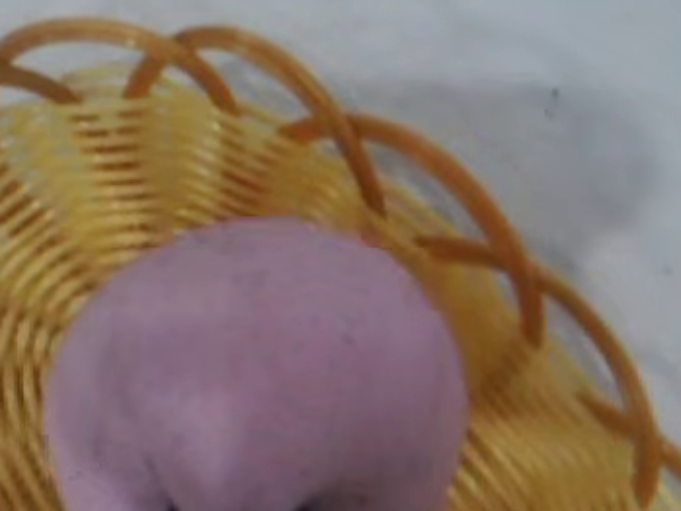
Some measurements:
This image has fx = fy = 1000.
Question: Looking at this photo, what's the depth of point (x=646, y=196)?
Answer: ~17 centimeters

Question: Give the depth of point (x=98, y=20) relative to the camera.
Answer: ~16 centimeters

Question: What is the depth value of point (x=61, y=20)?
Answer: ~17 centimeters

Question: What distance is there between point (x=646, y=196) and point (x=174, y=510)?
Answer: ~10 centimeters

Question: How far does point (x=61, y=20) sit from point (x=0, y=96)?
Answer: ~2 centimeters

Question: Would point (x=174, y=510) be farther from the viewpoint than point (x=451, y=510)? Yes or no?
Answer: no

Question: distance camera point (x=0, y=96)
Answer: ~18 centimeters

